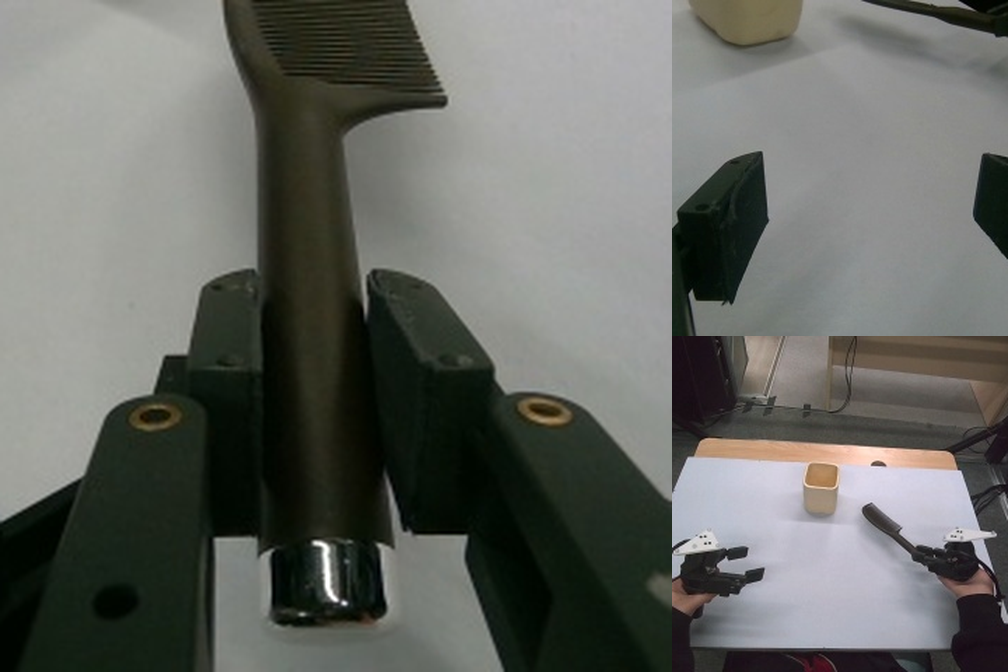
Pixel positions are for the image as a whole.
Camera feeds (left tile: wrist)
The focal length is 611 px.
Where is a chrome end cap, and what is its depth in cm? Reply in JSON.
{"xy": [323, 581], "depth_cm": 7.1}
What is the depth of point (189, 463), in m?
0.061
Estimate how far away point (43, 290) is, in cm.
18.4
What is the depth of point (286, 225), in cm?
9.9
